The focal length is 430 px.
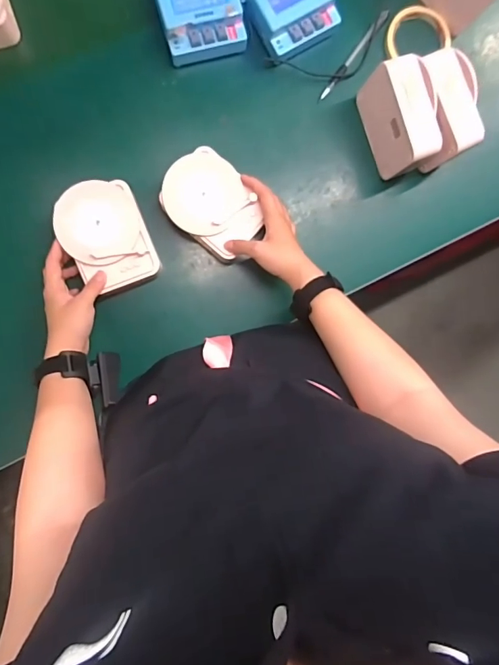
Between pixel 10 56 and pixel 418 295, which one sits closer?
pixel 10 56

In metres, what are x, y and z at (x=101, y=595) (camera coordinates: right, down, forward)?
(-0.077, 0.137, 0.224)

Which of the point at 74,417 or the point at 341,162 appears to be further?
the point at 341,162

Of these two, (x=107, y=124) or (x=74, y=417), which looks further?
(x=107, y=124)

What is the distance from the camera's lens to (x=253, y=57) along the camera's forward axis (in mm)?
595

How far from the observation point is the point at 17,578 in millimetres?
347

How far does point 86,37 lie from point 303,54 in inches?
11.63

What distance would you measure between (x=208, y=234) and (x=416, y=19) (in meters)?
0.443

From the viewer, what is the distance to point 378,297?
49.37 inches

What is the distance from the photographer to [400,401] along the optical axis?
1.347 feet

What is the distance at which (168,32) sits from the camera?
0.549m

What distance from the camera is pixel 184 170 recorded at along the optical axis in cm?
55.5

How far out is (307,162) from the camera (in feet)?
2.010

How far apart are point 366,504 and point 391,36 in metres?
0.653

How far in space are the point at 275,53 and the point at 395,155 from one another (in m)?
0.212

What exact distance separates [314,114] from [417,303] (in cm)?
103.6

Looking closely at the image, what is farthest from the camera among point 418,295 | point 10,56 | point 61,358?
point 418,295

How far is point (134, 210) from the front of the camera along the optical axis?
0.556 metres

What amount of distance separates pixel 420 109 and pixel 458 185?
0.168 m

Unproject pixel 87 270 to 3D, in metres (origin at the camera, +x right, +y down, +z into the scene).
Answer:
(-0.204, -0.078, 0.548)

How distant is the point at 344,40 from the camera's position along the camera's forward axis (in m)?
0.601

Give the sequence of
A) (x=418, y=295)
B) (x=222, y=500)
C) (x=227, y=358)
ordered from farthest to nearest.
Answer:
(x=418, y=295) > (x=227, y=358) > (x=222, y=500)

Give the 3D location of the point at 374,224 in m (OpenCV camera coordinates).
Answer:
(0.188, -0.162, 0.645)
